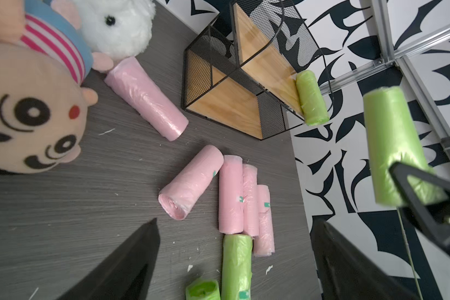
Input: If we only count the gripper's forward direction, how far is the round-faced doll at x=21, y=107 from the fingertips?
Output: Roughly 0.071 m
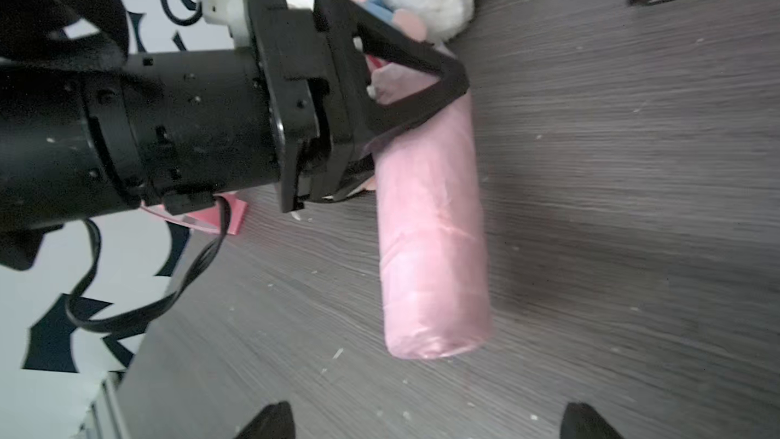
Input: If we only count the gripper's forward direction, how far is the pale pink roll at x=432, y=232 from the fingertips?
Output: Roughly 0.077 m
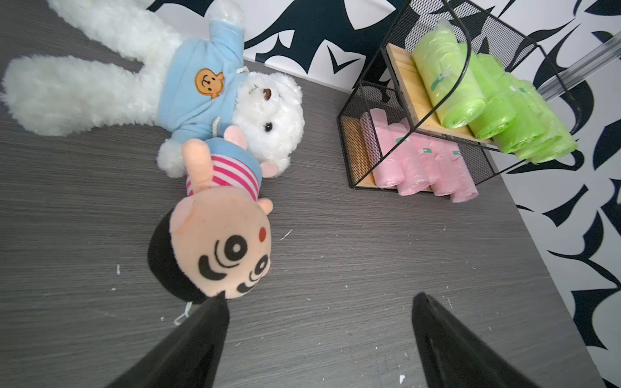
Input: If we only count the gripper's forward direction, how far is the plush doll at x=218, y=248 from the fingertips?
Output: Roughly 0.078 m
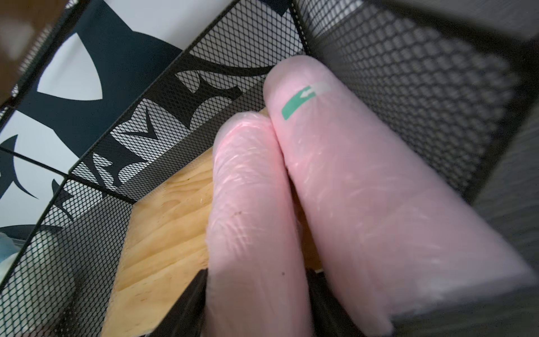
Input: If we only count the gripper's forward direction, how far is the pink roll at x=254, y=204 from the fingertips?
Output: Roughly 0.007 m
